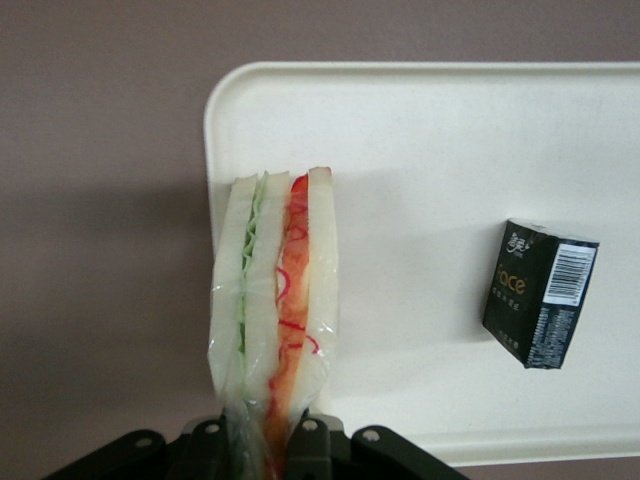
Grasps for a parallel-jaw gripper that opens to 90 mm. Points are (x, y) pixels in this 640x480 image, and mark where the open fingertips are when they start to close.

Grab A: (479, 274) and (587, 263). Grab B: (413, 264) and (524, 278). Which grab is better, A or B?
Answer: A

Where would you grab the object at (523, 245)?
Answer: [[495, 354], [530, 214]]

